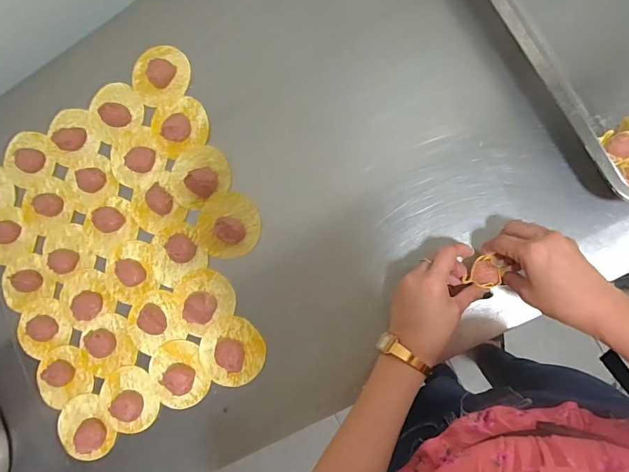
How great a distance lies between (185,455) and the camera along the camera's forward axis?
0.503 meters

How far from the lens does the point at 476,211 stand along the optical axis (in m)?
0.446

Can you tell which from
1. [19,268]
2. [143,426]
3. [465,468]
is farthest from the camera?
[19,268]

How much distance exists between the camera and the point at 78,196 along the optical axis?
56.0 centimetres

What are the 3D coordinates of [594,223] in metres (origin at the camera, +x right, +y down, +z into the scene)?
(0.305, -0.012, 0.422)

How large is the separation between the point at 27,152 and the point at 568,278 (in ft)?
2.211

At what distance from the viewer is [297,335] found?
1.592 ft

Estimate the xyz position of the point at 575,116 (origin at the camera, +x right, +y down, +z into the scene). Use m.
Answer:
(0.257, -0.116, 0.387)

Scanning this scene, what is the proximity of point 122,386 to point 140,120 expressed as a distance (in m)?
0.355

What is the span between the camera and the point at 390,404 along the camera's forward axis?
13.69 inches

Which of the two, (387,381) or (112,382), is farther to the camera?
(112,382)

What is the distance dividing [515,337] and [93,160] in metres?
1.136

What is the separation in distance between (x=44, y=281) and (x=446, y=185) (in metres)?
0.549

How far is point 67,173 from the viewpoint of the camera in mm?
569

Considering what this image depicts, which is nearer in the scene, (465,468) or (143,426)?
(465,468)

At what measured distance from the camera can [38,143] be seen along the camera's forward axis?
57.7cm

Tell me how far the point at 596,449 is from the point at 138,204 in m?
0.549

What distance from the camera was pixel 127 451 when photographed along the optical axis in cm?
51.5

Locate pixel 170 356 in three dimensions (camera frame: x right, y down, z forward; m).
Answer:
(-0.185, 0.157, 0.514)

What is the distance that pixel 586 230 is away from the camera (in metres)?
0.423

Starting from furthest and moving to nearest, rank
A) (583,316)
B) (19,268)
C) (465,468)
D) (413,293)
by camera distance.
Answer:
(19,268) > (413,293) > (583,316) > (465,468)

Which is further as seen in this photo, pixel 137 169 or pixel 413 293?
pixel 137 169

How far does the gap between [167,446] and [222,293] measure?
216 mm
